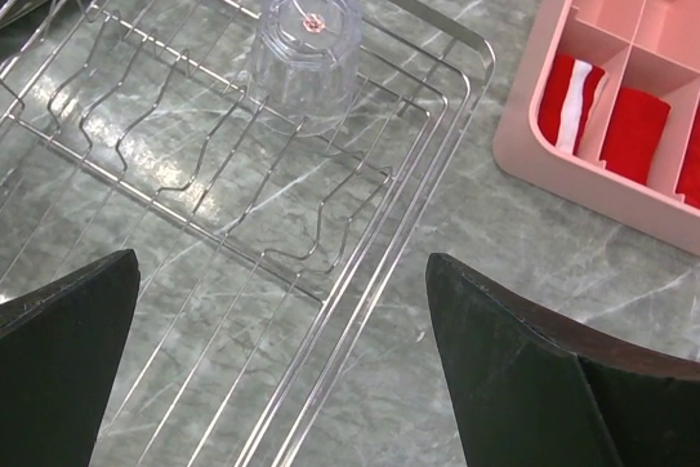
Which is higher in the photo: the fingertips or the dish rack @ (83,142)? The dish rack @ (83,142)
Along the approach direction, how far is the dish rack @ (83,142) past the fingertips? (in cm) 21.2cm
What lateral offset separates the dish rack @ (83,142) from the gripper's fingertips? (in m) Left by 0.168m
